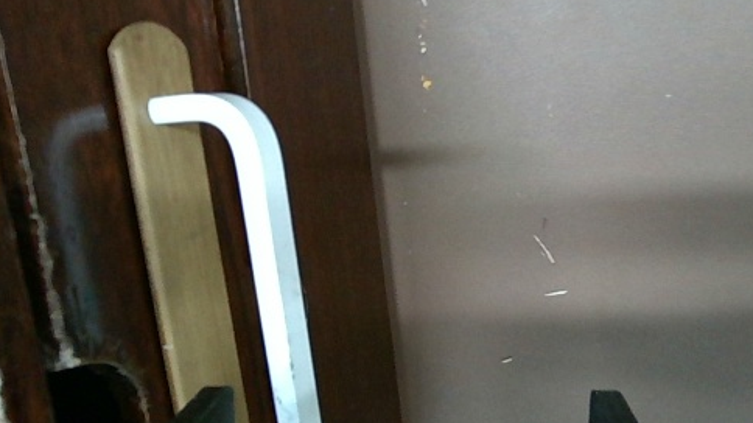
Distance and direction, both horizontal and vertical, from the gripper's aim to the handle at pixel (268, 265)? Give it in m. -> 0.040 left, 0.037 up
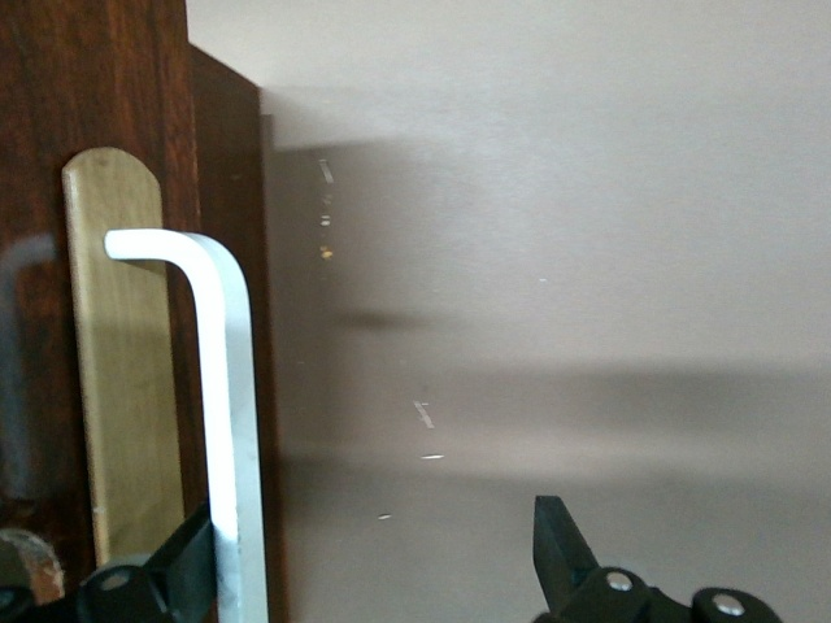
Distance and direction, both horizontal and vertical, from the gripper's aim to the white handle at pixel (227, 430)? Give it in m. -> 0.037 left, 0.038 up
